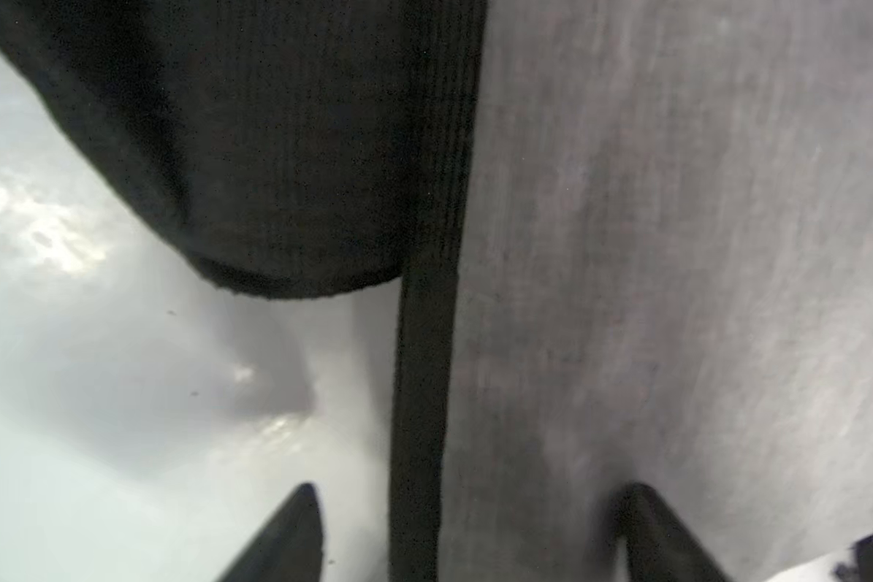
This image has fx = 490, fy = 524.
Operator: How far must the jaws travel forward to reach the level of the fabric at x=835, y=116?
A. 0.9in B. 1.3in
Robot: B
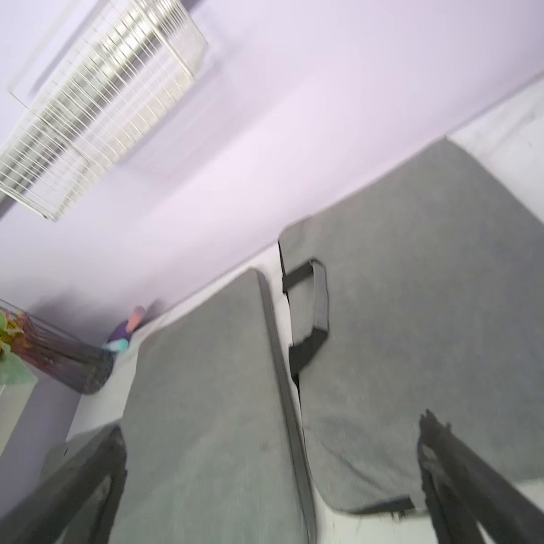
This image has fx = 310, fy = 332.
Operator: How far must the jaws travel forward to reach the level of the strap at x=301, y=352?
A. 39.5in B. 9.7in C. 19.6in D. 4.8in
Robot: B
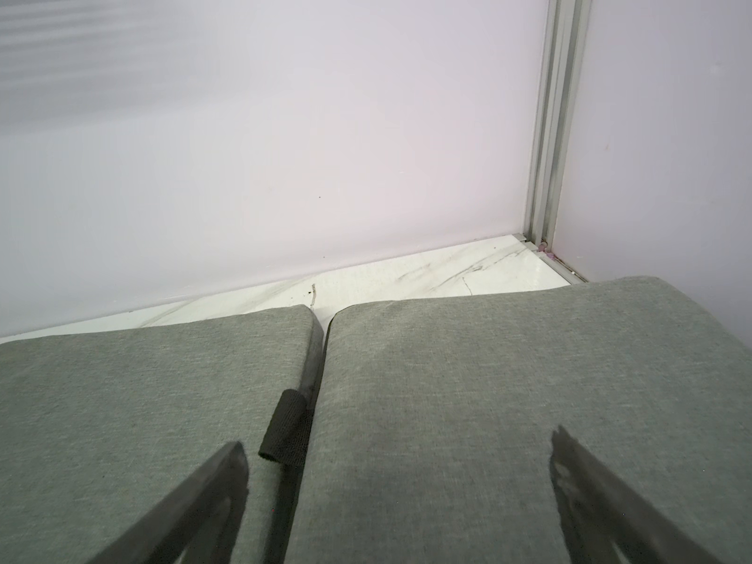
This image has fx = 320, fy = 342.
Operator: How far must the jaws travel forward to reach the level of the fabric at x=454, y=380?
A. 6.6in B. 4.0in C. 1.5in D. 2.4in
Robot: B
